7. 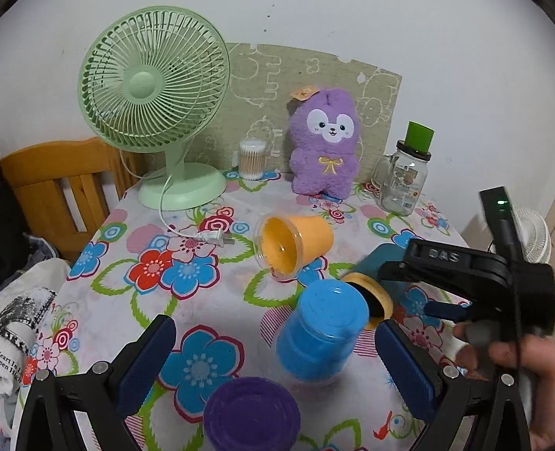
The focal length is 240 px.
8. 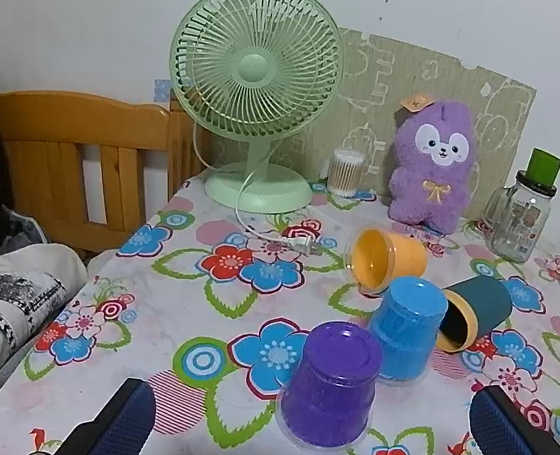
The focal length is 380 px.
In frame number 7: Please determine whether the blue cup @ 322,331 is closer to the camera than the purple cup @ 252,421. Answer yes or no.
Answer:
no
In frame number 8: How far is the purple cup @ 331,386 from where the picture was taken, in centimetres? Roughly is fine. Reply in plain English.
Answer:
The depth is 22 centimeters.
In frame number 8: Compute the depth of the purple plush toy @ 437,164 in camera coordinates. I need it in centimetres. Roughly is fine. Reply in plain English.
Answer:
Depth: 55 centimeters.
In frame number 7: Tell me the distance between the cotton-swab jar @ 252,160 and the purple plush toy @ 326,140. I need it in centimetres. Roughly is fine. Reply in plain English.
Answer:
Close to 15 centimeters.
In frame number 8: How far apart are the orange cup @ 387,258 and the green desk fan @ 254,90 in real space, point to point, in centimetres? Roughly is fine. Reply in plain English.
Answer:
Roughly 25 centimeters.
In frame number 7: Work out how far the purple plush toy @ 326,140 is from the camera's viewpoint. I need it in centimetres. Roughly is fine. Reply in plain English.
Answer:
41 centimeters, roughly.
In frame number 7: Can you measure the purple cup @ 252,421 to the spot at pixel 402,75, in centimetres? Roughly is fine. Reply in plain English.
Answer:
Roughly 62 centimeters in a straight line.
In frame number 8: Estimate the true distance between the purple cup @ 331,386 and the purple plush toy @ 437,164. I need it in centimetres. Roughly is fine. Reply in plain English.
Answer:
Somewhere around 45 centimeters.
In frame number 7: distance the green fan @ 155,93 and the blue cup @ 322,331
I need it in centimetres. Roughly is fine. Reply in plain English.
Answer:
I'd say 31 centimeters.
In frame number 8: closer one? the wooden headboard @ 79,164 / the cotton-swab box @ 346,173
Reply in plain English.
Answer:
Closer: the cotton-swab box
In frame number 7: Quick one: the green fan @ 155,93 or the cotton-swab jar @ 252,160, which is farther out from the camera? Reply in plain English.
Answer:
I'd go with the cotton-swab jar.
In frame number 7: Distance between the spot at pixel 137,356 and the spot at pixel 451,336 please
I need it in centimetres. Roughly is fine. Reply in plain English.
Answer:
Approximately 33 centimeters.
